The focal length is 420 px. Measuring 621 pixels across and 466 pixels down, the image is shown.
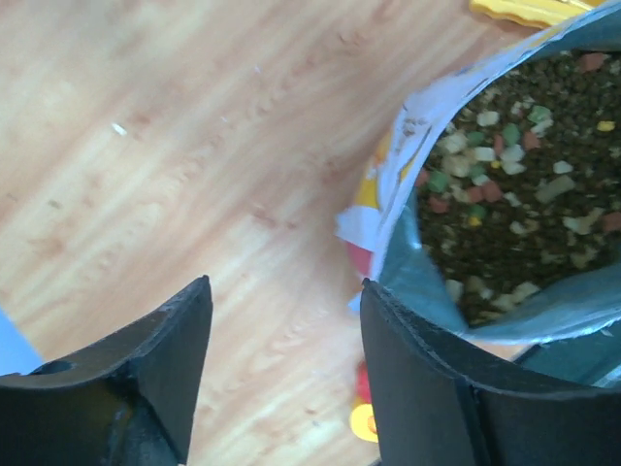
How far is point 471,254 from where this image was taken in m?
0.333

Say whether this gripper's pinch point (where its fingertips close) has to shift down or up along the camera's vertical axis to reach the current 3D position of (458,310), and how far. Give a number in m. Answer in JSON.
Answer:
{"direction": "down", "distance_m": 0.040}

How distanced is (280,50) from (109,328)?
0.372m

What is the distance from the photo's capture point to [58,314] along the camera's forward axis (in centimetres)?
48.6

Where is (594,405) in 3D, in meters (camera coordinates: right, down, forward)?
(0.028, 0.017, 0.042)

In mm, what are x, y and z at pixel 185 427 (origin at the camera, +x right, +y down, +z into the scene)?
(-34, 53, 111)

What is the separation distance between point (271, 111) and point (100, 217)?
23.3cm

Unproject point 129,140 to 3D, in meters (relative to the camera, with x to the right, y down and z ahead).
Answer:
(-0.207, -0.106, 0.469)

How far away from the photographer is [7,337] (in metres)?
0.490

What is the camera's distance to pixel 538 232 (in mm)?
330

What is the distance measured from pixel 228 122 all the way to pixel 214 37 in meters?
0.095

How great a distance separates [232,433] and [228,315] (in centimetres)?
13.8

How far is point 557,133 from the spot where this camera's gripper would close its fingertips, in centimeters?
27.5

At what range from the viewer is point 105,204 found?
1.558 ft

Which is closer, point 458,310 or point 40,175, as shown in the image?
point 458,310

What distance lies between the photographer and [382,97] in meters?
0.444

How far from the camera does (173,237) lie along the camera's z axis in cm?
47.0

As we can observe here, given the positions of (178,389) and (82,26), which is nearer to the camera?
(178,389)

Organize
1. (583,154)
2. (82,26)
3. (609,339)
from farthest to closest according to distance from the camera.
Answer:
(82,26), (609,339), (583,154)

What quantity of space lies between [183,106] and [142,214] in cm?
13.1

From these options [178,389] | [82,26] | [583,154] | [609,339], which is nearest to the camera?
[178,389]

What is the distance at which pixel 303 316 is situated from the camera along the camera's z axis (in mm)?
460

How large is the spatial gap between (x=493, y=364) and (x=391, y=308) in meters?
0.037

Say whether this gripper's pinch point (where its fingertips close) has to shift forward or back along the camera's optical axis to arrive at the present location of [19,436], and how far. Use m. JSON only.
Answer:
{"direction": "back", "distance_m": 0.103}

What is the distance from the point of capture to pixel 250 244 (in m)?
0.462

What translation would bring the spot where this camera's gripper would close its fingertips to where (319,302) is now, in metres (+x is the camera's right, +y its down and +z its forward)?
(0.018, 0.057, 0.309)
